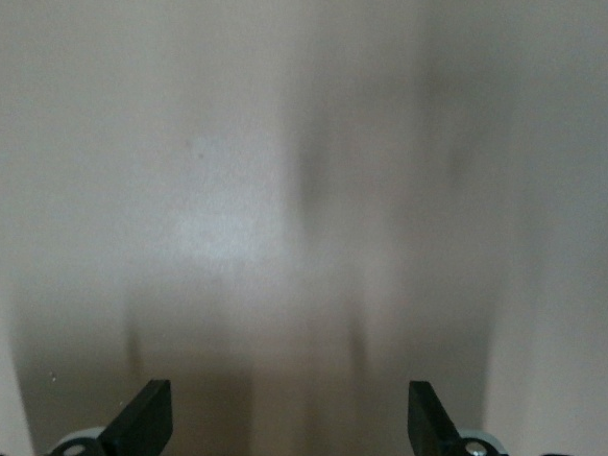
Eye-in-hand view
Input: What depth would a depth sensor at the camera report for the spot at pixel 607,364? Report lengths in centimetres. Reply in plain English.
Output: Measured from the camera, the spot at pixel 607,364 is 28 centimetres away.
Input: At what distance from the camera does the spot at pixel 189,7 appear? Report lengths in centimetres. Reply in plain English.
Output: The estimated depth of the spot at pixel 189,7 from the camera is 25 centimetres.
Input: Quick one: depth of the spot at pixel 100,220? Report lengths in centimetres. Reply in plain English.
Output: The range from the camera to the spot at pixel 100,220 is 28 centimetres.
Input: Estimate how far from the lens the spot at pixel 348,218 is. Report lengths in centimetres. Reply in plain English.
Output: The image puts the spot at pixel 348,218 at a depth of 27 centimetres.
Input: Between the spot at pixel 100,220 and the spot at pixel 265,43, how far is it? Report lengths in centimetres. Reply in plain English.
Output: The 3D distance between the spot at pixel 265,43 and the spot at pixel 100,220 comes to 16 centimetres.
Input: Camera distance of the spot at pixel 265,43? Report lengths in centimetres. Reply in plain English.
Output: Looking through the camera, the spot at pixel 265,43 is about 25 centimetres away.
